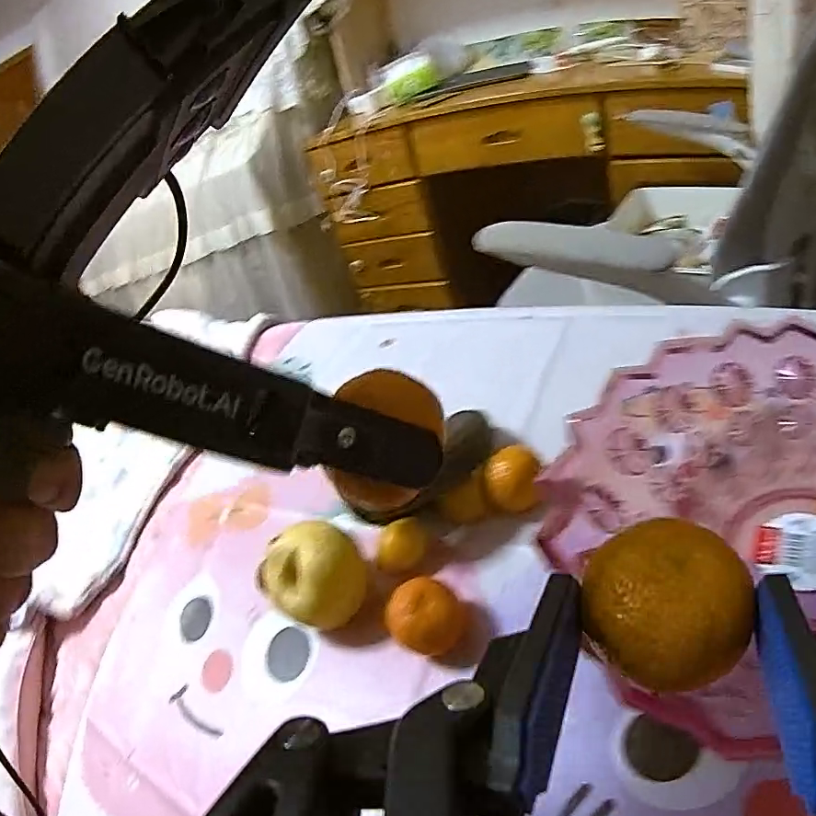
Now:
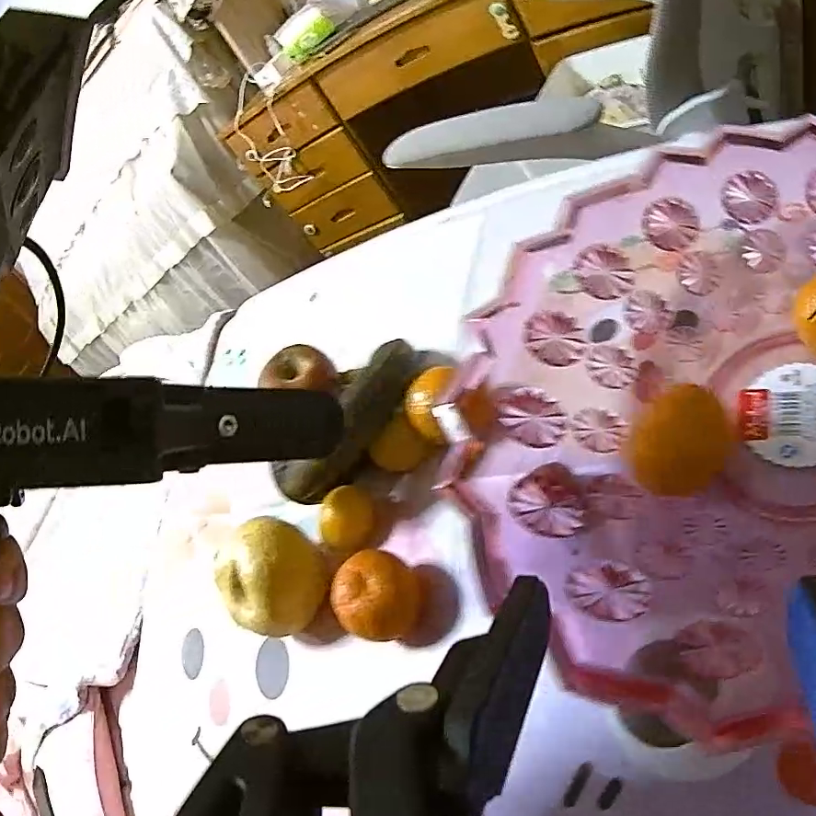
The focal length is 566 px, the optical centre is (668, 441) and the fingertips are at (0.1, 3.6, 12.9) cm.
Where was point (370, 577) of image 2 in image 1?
[431, 599]
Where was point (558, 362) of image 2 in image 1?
[628, 471]
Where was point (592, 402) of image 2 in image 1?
[648, 508]
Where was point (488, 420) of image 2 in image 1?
[572, 503]
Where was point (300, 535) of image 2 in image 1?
[353, 546]
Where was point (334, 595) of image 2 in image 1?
[391, 606]
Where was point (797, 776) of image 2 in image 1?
out of view
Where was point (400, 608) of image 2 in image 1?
[446, 632]
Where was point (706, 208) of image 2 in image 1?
[760, 377]
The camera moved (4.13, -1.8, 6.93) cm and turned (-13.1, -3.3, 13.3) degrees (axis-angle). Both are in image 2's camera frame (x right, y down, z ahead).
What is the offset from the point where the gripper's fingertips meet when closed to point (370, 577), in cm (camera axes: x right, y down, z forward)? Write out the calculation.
Same point in image 1: (431, 599)
Lens distortion: too large to triangulate
Depth by eye ≈ 22.9 cm
Right of the camera ≈ -13.7 cm
Down from the camera ≈ 6.2 cm
Offset = (right, down, depth) − fingertips = (-13.7, 6.2, 22.9) − (0.1, 3.6, 12.9) = (-13.8, 2.6, 10.0) cm
Between the fingers? no
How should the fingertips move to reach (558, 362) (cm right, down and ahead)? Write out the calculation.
Same point in image 1: (628, 471)
Lens distortion: small
Corrected for the turn = (628, 471) rotated by (13.1, 3.3, -13.3) degrees = (653, 347)
Shift in x = 653 − 558 = 95 px
Pixels from centre = 653 − 668 = -15 px
Depth = (focal length × move right − pixels from centre × move ahead) / shift = (566 × 4.13 − (-15) × 6.93) / 95 = (2337.58 − (-103.95)) / 95 = 2441.53 / 95 = 25.7 cm
Right of the camera ≈ -5.1 cm
Down from the camera ≈ -3.7 cm
Offset = (right, down, depth) − fingertips = (-5.1, -3.7, 25.7) − (0.1, 3.6, 12.9) = (-5.2, -7.3, 12.8) cm
Between the fingers? no
